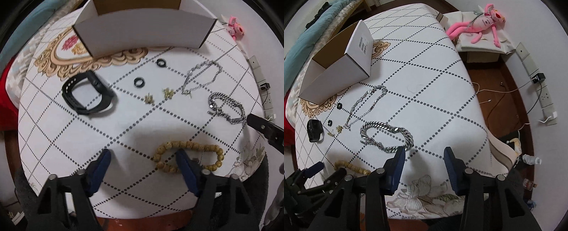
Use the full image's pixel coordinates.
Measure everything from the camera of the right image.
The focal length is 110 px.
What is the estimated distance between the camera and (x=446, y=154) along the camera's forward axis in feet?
0.336

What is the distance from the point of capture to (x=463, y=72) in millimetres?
156

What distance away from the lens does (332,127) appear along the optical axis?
0.531ft

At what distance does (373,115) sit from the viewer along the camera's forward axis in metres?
0.156

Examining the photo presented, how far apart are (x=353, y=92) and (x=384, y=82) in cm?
6.8

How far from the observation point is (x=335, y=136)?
0.157 meters

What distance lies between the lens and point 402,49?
18.0 cm

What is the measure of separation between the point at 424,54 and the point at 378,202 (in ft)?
0.655

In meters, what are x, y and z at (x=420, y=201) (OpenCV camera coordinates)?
(-0.007, 0.119, 0.122)

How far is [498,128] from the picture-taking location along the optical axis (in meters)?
0.538

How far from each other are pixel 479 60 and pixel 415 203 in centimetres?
69.2

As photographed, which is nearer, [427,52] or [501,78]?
[427,52]

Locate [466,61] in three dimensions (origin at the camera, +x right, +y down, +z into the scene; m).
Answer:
(0.237, -0.320, 0.581)

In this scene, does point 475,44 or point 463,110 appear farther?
point 475,44

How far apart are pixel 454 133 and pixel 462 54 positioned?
0.560 meters

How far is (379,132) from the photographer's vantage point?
150mm

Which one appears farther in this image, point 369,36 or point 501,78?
point 501,78
